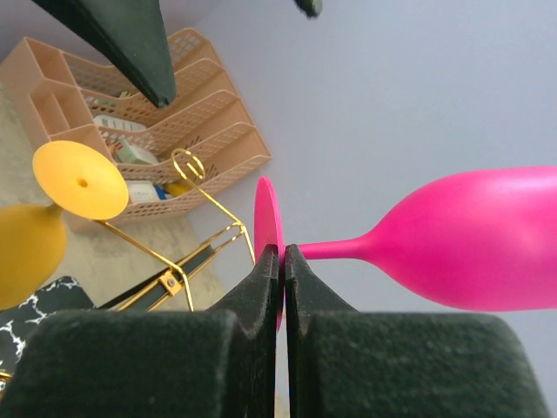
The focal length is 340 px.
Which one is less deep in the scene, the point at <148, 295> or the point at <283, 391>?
the point at <283, 391>
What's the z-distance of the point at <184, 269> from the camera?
around 330 mm
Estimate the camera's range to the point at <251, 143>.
around 786 mm
